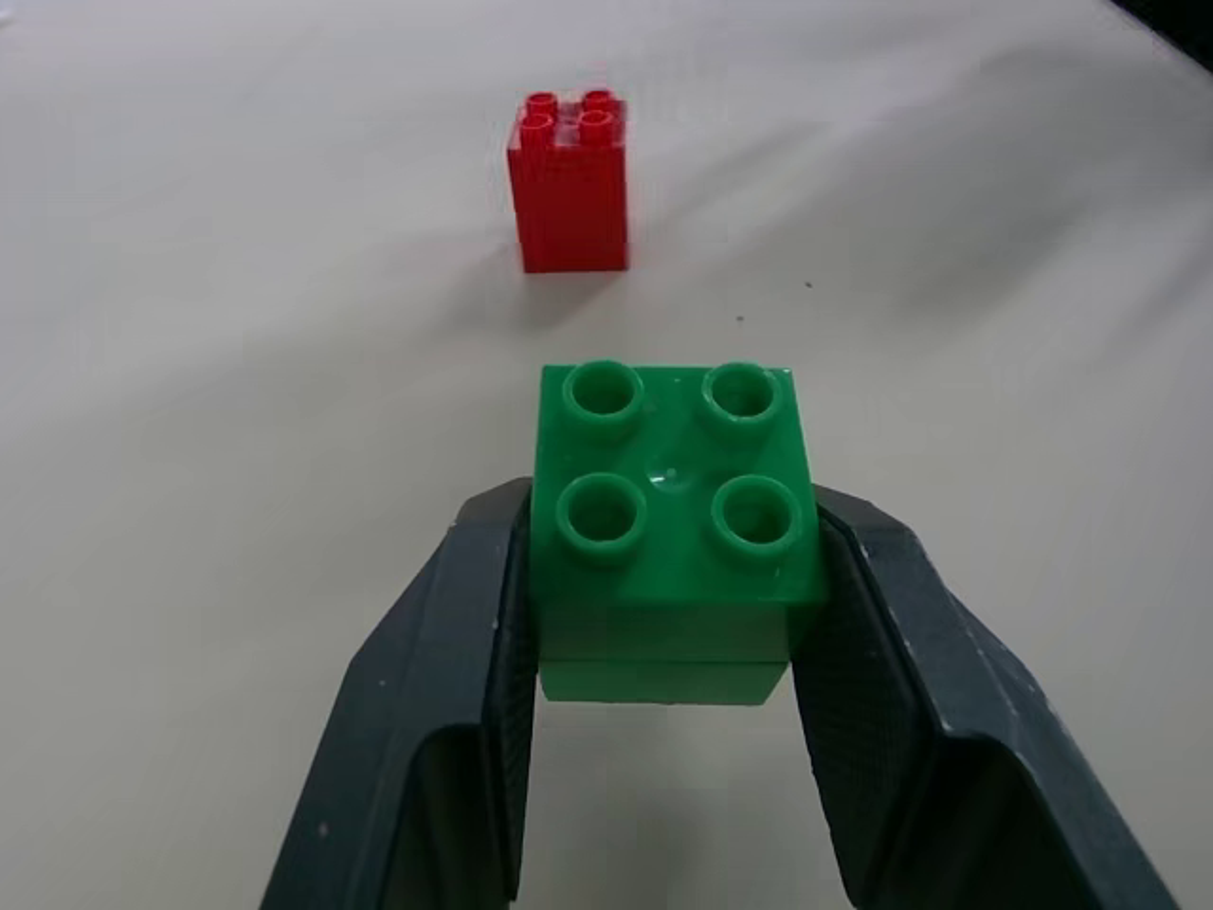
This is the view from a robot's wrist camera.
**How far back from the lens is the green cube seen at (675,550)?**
7.9 cm

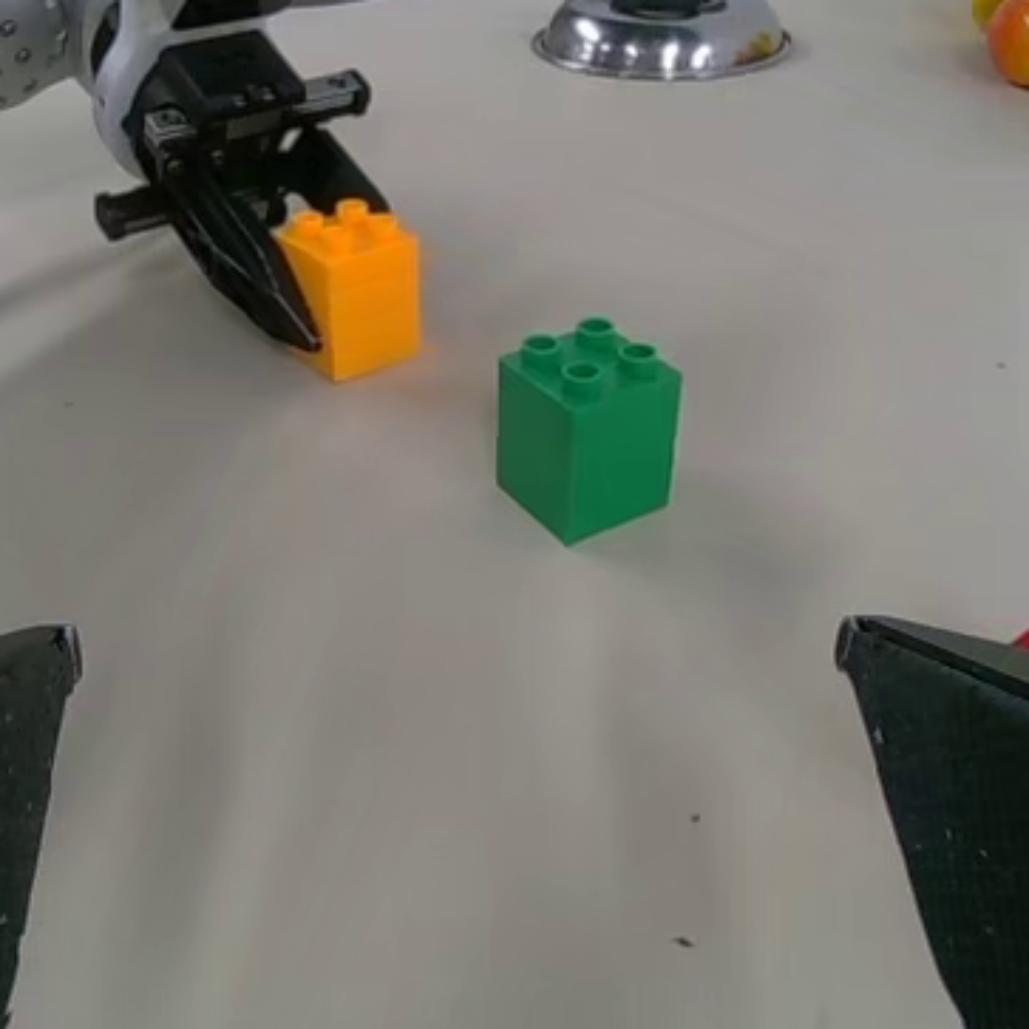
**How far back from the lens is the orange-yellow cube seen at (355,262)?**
32.2 cm

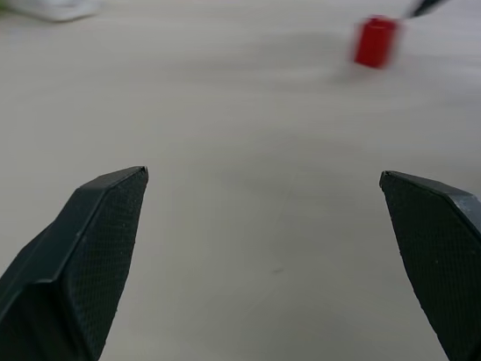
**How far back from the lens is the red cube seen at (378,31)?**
32.1 cm

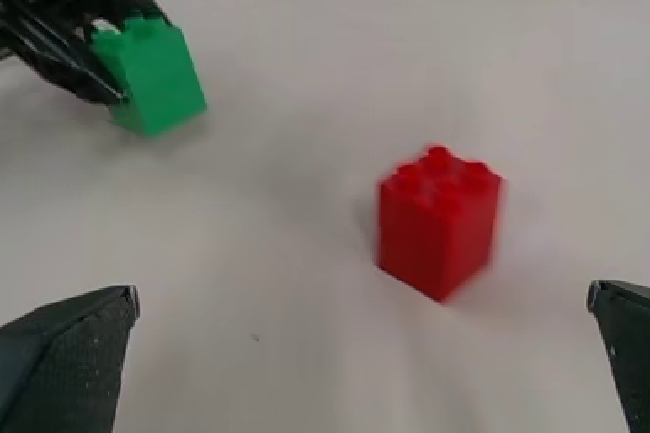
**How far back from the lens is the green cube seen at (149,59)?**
30.0 cm

